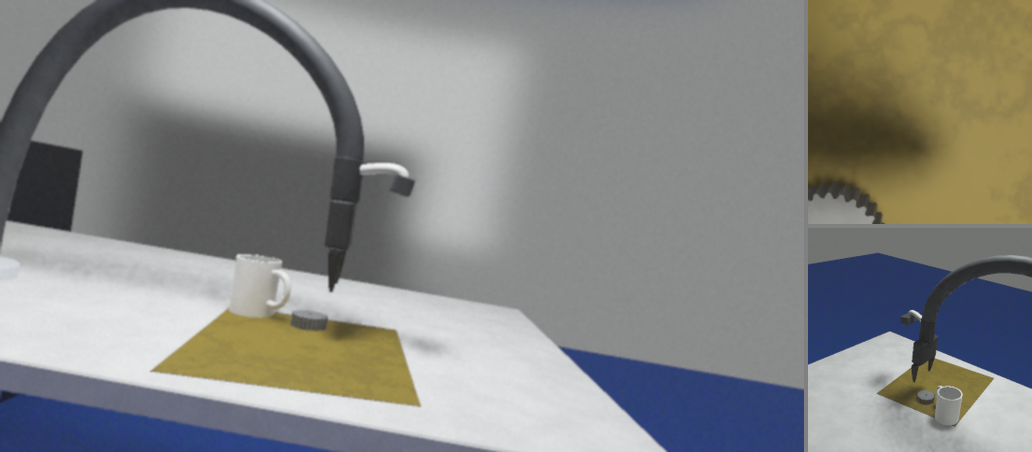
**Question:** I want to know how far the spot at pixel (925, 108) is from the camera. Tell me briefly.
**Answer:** The camera is 208 millimetres from the spot at pixel (925, 108).

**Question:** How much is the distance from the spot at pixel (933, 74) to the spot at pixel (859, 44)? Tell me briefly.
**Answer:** Looks like 39 millimetres.

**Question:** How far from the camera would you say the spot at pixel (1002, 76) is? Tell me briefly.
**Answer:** Estimated at 206 millimetres.

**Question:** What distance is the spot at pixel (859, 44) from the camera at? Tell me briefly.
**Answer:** Roughly 202 millimetres from the viewpoint.

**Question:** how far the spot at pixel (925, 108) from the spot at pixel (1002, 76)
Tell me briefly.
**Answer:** Best guess: 41 millimetres.

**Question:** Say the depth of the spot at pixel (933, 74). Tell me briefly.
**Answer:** That's 205 millimetres.

